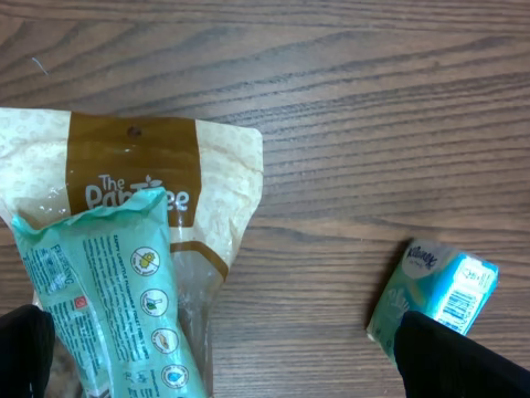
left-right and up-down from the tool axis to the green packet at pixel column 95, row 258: 5 cm to the left / 2 cm down.
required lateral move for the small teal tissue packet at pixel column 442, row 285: Right.
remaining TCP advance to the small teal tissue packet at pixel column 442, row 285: 8 cm.
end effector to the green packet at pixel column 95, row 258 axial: 6 cm.
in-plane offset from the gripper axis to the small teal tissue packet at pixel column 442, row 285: 12 cm to the right / 6 cm down.
